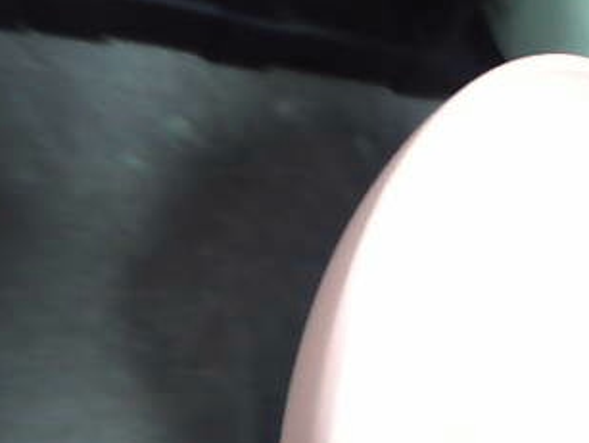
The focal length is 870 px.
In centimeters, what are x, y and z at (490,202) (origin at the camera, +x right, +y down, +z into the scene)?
(4.3, -0.4, 19.0)

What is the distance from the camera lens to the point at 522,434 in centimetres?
19.2

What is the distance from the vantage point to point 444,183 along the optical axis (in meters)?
0.176

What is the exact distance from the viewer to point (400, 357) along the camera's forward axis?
158mm

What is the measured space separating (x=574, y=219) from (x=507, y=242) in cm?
2.8

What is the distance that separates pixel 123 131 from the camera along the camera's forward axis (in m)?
0.289

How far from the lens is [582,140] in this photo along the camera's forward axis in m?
0.210

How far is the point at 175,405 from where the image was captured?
0.876ft

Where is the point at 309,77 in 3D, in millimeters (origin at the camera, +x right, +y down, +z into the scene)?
(6, -54, 333)

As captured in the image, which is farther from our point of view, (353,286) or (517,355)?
(517,355)

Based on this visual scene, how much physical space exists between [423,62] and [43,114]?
0.141 m

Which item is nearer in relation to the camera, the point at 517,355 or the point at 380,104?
the point at 517,355

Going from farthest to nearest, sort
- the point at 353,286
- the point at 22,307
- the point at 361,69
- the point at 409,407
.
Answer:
1. the point at 361,69
2. the point at 22,307
3. the point at 409,407
4. the point at 353,286

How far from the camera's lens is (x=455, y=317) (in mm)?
177

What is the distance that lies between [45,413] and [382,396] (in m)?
0.132

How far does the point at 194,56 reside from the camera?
31.2cm

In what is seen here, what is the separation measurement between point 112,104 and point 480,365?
16.2 cm

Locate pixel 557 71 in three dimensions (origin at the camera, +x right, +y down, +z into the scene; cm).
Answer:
(5.8, -3.3, 19.6)

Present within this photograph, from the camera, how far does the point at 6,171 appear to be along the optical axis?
0.266m

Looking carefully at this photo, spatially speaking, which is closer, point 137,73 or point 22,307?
point 22,307

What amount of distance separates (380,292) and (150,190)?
147 mm

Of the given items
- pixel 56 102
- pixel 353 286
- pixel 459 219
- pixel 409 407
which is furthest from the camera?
pixel 56 102
